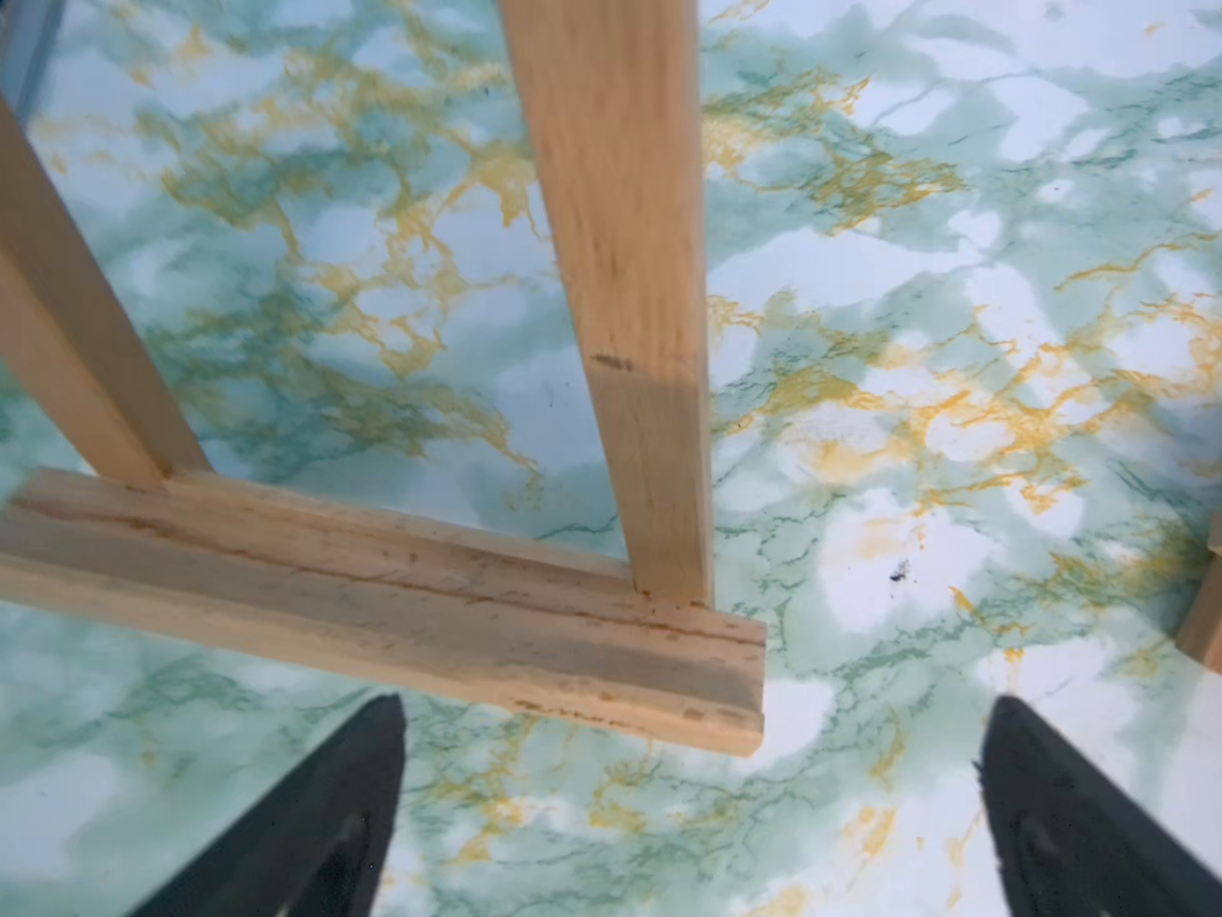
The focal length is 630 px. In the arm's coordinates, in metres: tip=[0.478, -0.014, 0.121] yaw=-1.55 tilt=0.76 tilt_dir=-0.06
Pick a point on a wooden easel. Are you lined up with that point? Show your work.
Wooden easel: at (166, 548)
Where the gripper would land if lowered straight down: (664, 680)
Offset right in the image ≈ -0.117 m
Offset up in the image ≈ 0.027 m
Image right, in the arm's axes = (cos(yaw), sin(yaw)) = (cos(-1.55), sin(-1.55)) = (0.021, -1.000)
Image up, in the arm's axes = (-sin(yaw), cos(yaw)) = (1.000, 0.021)
Move = offset right × image right + offset up × image up = -0.117 × (0.021, -1.000) + 0.027 × (1.000, 0.021) = (0.025, 0.118) m
New position = tip + move = (0.478, -0.014) + (0.025, 0.118) = (0.503, 0.104) m
Length of the move = √(0.025² + 0.118²) = 0.121 m
Lined up (within 0.02 m)? 0.121 ≥ 0.02, so no
